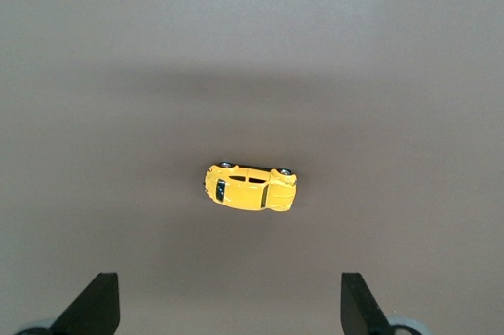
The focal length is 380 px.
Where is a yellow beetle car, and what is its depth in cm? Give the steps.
Pixel: (237, 186)
Edges: (204, 182), (296, 193)
Size in the image = √((296 - 204)² + (193 - 182)²) = 93 px
True size ≈ 10.5 cm
Distance from the camera = focal length · true size / size in the image = 380 · 10.5 / 93 = 42.9 cm
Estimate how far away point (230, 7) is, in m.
0.387
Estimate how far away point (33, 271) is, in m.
0.487
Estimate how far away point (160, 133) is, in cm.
42.9
